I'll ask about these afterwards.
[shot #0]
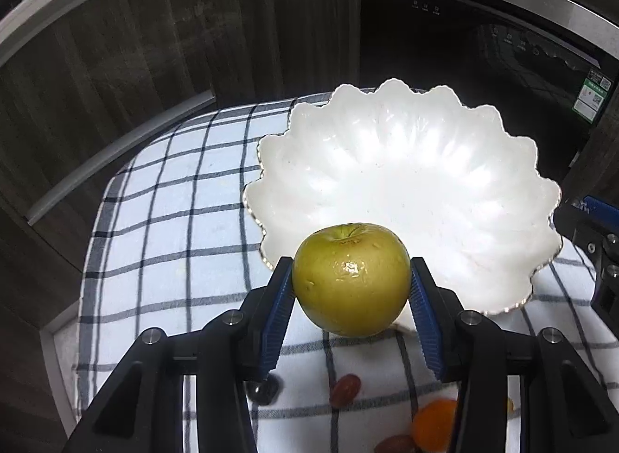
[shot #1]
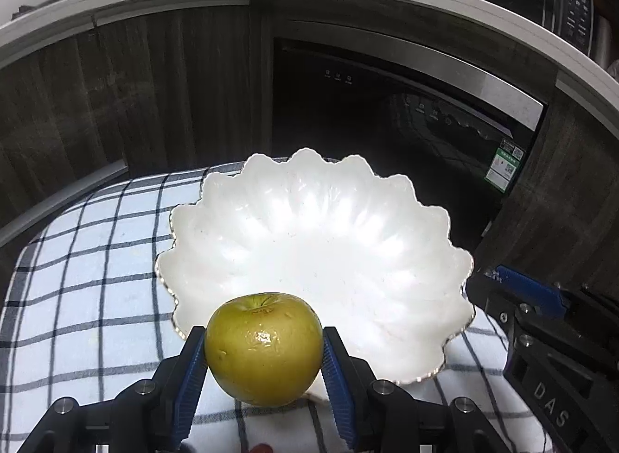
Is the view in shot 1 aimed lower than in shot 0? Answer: No.
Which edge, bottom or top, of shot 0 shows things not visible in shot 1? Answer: Bottom.
